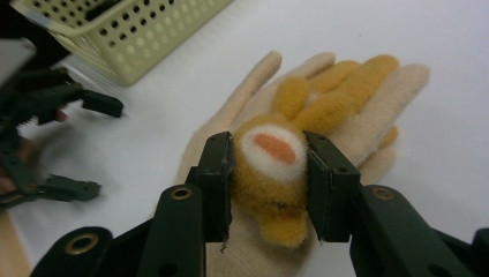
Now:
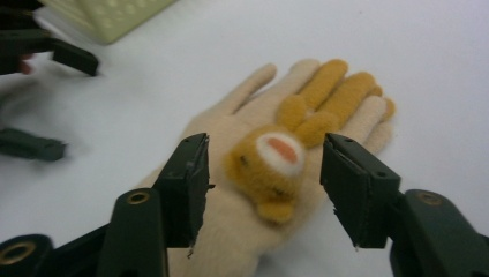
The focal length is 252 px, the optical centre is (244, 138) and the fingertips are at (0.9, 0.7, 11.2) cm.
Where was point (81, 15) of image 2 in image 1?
[105, 64]
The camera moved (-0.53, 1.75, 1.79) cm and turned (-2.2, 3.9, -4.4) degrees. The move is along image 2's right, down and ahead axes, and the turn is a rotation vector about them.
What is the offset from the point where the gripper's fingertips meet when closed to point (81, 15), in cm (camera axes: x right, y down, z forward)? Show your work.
Match in image 1: (105, 64)
Lens distortion: small
With the camera's turn undone = (105, 64) rotated by (2.2, -3.9, 4.4) degrees = (87, 38)
Parallax in y = 38 - 15 = 23 px
Pixels from centre = 38 - 138 = -100 px
Depth = (focal length * move down - pixels from centre * move ahead) / parallax = (252 * 1.75 - (-100) * 1.79) / 23 = (441 - (-179)) / 23 = 620 / 23 = 27.0 cm
Right of the camera ≈ -17.7 cm
Down from the camera ≈ -13.3 cm
Offset = (right, down, depth) - fingertips = (-17.7, -13.3, 27.0) - (0.9, 0.7, 11.2) = (-18.6, -14.0, 15.8) cm
If I closed now, would that point be between the fingertips? no
